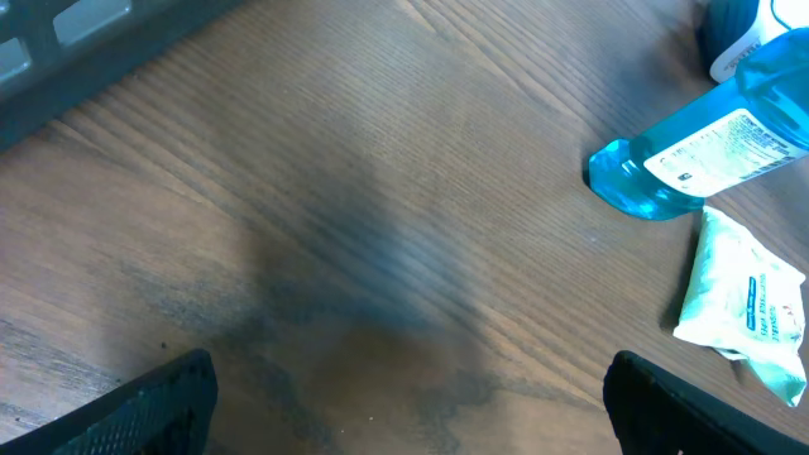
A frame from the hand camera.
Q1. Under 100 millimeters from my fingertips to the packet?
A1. Nope

